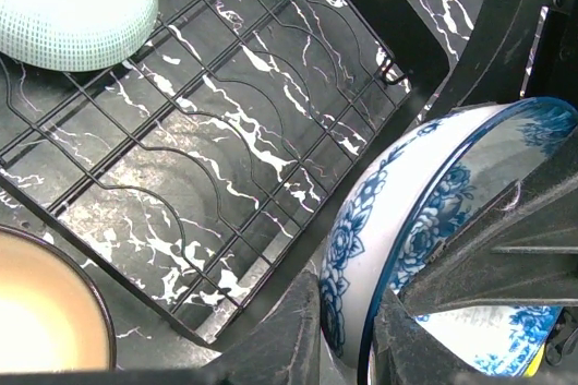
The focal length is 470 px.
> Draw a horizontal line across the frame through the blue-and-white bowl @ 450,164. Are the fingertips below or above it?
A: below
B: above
A
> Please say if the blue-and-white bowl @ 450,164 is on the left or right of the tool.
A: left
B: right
B
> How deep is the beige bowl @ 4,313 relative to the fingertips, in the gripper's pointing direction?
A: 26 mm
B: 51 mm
A
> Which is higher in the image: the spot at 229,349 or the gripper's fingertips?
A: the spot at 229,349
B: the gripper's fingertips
B
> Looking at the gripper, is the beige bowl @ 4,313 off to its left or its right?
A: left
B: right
A
